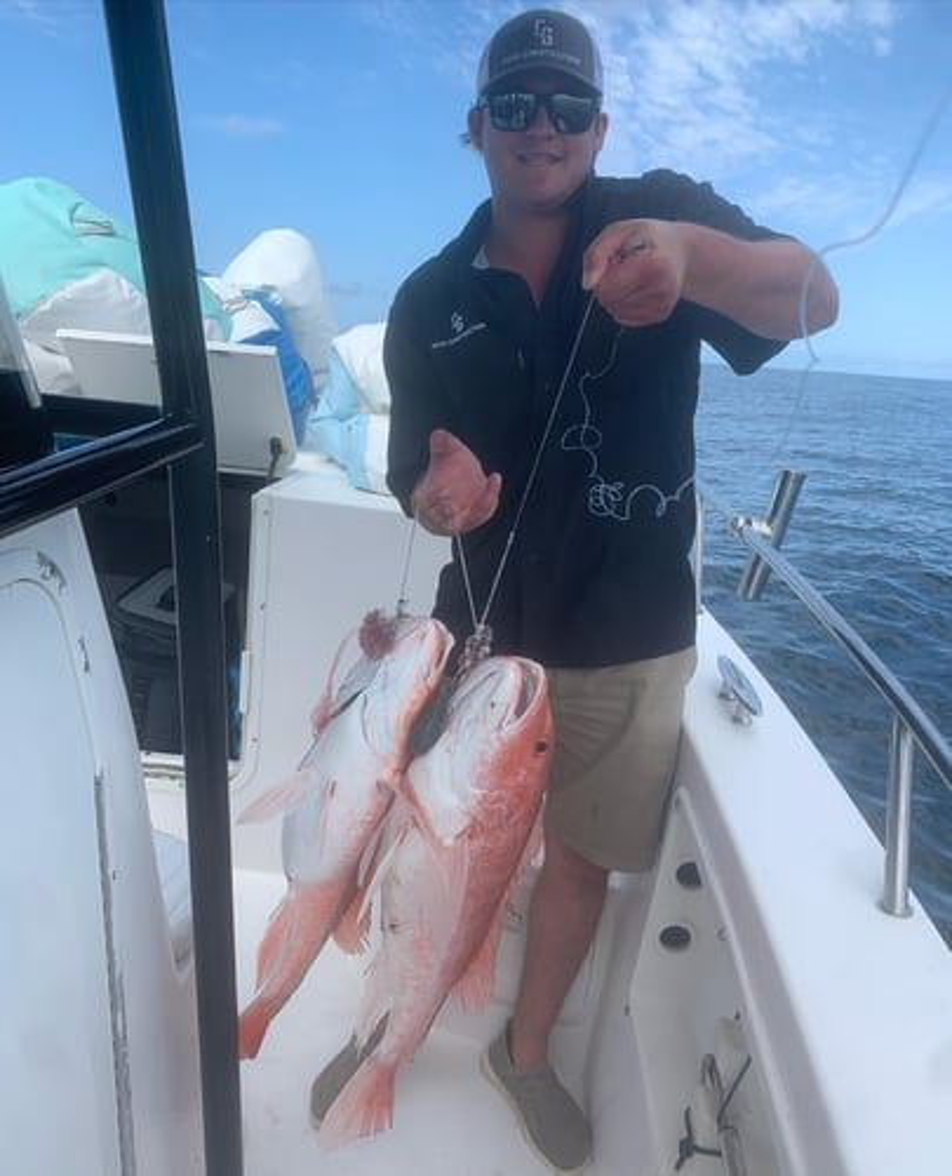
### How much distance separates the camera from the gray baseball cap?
The z-distance from the camera to the gray baseball cap is 4.6 ft.

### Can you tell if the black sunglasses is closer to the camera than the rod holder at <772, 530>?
Yes.

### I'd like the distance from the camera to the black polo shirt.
The camera sees the black polo shirt at a depth of 5.4 ft.

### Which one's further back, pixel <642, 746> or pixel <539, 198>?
Of pixel <642, 746> and pixel <539, 198>, the camera is farther from pixel <642, 746>.

